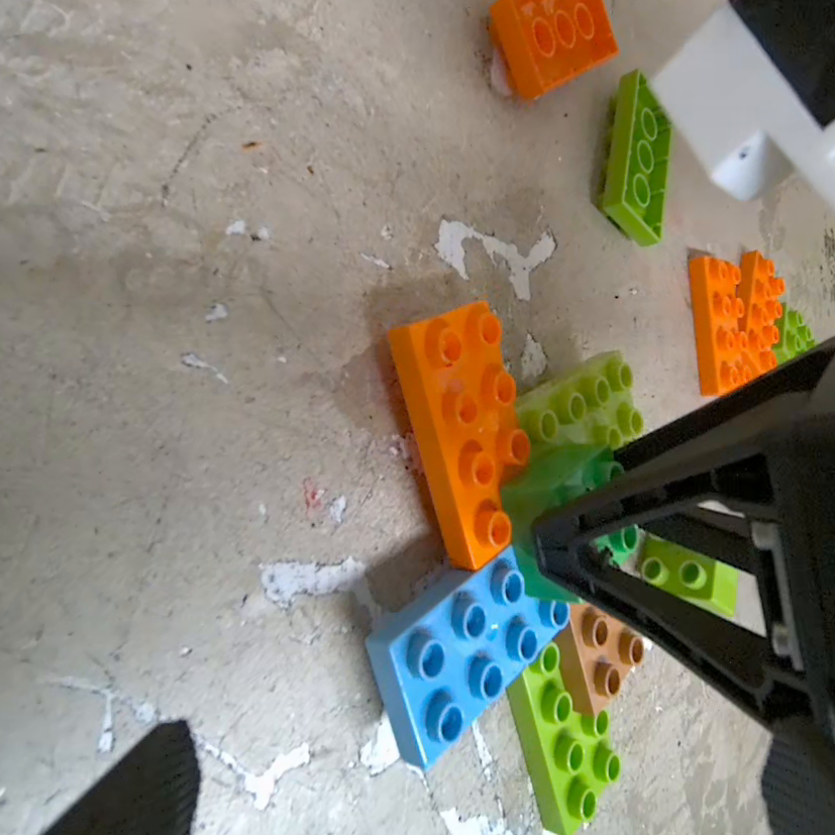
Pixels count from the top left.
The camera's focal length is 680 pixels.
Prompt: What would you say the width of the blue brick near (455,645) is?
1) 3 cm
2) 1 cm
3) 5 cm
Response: 3) 5 cm

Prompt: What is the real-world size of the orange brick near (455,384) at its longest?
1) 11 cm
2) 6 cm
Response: 2) 6 cm

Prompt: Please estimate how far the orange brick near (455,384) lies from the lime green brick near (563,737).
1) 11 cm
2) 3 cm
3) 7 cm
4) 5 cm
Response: 1) 11 cm

